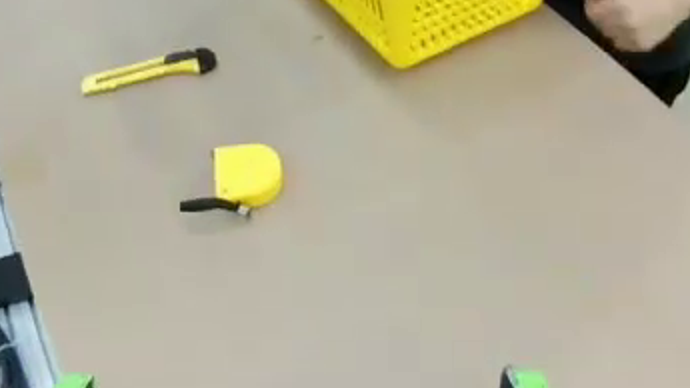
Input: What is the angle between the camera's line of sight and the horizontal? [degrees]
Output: 53
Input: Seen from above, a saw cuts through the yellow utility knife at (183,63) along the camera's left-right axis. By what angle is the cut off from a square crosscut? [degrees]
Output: 85
